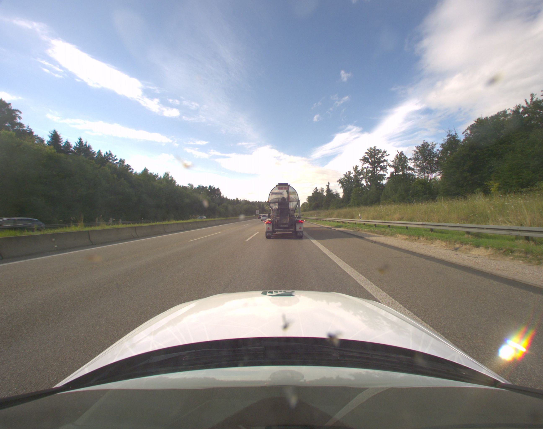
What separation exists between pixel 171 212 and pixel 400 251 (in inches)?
2517

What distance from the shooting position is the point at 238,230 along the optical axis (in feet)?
64.2

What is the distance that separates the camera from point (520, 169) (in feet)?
91.6

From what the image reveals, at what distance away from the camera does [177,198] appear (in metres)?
64.4

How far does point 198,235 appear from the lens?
15.6m

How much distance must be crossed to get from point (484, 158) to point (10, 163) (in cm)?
7402

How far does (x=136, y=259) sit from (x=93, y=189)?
126ft

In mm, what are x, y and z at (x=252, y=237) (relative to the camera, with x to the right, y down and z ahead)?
(-1523, 1615, 13772)

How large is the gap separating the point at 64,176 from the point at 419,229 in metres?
45.8

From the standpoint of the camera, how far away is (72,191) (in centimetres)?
3321

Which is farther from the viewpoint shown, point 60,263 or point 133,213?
point 133,213

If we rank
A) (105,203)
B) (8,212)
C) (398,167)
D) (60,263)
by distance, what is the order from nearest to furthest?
(60,263) < (8,212) < (105,203) < (398,167)

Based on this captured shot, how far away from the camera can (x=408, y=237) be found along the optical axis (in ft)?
37.4

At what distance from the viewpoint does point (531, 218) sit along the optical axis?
9.10m

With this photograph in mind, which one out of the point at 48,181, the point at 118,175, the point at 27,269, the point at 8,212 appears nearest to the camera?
the point at 27,269

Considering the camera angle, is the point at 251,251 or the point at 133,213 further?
the point at 133,213

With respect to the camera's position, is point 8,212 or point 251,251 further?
point 8,212

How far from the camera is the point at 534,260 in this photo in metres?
5.71

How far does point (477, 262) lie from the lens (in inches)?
232

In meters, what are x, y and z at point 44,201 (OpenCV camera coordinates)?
(-32.48, -1.65, 28.60)

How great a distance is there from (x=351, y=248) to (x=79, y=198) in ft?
137

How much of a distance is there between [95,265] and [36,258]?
145 inches

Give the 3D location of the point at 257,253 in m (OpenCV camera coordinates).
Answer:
(-0.71, 1.56, 8.05)
